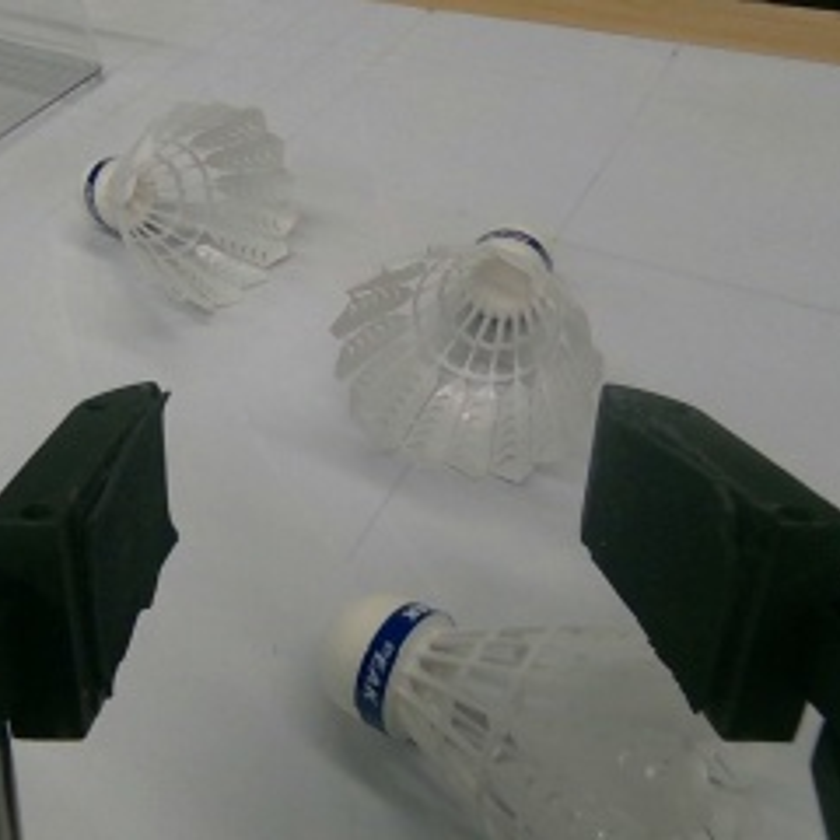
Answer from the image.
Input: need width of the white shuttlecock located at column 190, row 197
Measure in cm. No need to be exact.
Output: 6
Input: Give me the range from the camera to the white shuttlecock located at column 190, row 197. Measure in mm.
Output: 269
